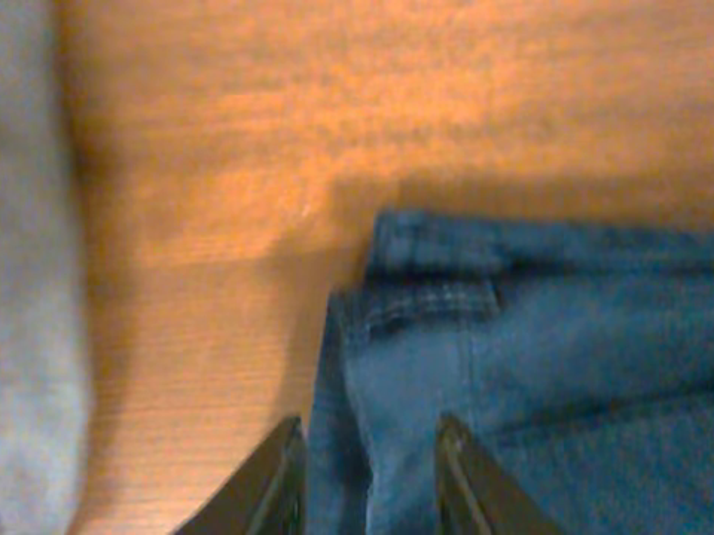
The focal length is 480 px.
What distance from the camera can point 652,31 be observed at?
180 mm

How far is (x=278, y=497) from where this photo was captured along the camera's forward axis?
70mm

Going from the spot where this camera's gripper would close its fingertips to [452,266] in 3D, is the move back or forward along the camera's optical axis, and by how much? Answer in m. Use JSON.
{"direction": "forward", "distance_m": 0.084}

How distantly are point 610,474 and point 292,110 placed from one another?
18.5cm

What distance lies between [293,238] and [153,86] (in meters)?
0.08

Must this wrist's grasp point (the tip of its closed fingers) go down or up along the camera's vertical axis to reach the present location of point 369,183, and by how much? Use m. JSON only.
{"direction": "up", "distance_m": 0.067}

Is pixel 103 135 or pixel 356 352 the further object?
pixel 103 135

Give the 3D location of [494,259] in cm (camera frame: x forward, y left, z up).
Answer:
(17.9, -5.2, 0.3)

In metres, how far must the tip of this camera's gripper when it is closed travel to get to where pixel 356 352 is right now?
0.08

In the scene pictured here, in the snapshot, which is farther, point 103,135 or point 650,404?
point 103,135

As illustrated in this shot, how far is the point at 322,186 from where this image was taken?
0.19 m

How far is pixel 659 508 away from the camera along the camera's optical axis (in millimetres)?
174

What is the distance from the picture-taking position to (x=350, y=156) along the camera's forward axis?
0.19 meters

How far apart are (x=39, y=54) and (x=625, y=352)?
25.4 centimetres

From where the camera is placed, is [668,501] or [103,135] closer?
[668,501]

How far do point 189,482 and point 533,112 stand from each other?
19.8 centimetres

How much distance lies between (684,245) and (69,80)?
0.25 m

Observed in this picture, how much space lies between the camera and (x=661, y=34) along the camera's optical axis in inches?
7.08

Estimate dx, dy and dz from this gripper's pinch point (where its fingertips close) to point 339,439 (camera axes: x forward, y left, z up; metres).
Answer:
(0.084, 0.009, -0.030)

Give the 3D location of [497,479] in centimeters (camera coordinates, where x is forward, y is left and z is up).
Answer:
(6.6, -2.0, -3.0)

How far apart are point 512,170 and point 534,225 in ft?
0.08

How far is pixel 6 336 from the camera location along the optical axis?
0.17 metres

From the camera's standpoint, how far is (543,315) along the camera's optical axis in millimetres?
174

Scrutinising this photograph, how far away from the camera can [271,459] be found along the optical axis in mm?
74

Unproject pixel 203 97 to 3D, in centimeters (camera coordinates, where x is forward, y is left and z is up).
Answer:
(19.5, 6.1, 6.8)
